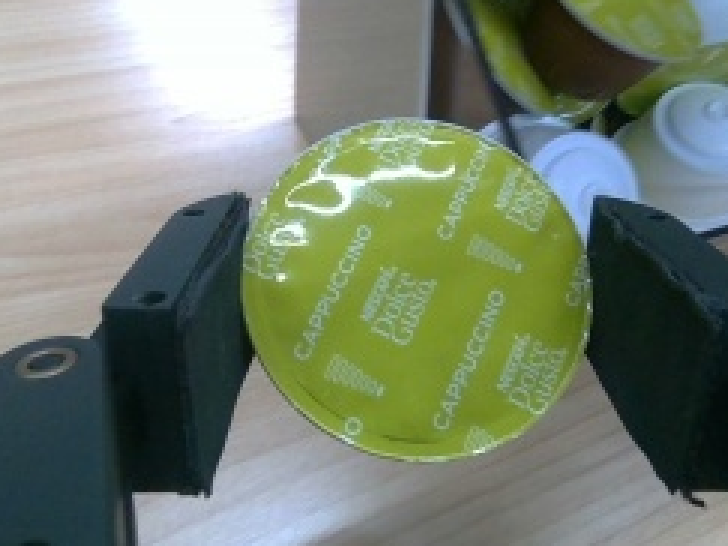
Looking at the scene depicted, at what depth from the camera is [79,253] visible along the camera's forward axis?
9.25 inches

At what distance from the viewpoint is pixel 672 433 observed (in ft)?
0.260

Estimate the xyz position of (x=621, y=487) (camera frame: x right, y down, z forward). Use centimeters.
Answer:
(7.9, 6.6, 19.9)

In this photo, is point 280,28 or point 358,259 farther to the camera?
point 280,28

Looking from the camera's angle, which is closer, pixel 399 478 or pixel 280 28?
pixel 399 478

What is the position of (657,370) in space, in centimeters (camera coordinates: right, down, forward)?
(3.7, 1.2, 8.1)

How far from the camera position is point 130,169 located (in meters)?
0.265

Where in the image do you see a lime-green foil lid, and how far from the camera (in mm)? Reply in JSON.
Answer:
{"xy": [414, 346], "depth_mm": 84}

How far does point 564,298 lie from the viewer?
8.9 cm

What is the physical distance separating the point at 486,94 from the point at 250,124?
0.156 m

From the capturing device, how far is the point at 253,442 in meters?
0.197

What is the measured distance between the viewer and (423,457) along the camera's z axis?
82 millimetres

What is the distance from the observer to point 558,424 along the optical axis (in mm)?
210

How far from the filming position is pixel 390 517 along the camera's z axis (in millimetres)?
187

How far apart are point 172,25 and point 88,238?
0.497 ft

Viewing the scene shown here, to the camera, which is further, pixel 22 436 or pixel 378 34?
pixel 378 34

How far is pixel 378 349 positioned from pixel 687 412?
0.037 meters
